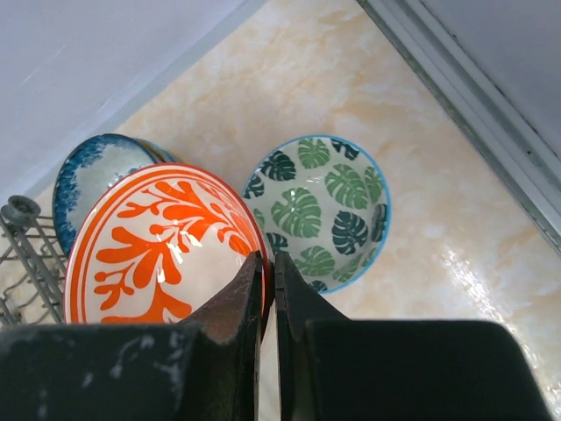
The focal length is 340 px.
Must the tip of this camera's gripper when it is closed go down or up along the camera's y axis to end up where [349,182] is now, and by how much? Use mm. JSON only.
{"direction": "up", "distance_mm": 46}

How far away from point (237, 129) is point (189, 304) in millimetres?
227

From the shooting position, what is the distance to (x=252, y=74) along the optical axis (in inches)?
14.38

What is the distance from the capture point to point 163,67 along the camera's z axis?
1.362ft

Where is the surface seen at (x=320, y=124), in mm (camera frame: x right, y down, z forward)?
(39, -87, 336)

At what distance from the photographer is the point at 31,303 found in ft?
1.416

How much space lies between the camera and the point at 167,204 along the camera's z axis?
0.585 ft

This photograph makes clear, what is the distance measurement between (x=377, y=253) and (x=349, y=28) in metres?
0.233

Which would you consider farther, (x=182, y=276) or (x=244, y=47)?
(x=244, y=47)

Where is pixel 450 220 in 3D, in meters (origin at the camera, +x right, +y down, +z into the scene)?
(0.145, 0.006, 0.291)

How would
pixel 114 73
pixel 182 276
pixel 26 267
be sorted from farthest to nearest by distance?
pixel 114 73 → pixel 26 267 → pixel 182 276

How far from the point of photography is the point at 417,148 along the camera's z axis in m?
0.305

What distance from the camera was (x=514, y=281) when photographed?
272mm

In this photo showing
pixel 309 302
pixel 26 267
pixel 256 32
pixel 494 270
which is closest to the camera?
pixel 309 302

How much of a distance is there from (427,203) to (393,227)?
3.5cm

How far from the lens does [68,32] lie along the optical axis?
33.2 cm

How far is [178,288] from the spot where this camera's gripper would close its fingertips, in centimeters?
6.6

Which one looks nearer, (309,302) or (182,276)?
(309,302)

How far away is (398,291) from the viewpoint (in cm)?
29.9

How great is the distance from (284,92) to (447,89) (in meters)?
0.153

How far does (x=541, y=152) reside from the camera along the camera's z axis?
272 millimetres

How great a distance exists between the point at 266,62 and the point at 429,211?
0.223 m

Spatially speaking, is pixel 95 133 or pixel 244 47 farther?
pixel 95 133

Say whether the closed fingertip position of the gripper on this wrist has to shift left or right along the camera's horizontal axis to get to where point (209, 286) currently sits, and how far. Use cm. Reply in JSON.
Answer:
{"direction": "left", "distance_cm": 3.4}

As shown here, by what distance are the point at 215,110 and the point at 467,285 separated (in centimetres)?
29.9

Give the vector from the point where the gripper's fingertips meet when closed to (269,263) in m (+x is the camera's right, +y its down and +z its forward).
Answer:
(-0.001, 0.000, -0.008)

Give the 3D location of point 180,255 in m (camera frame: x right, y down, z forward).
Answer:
(-0.055, 0.023, 0.187)
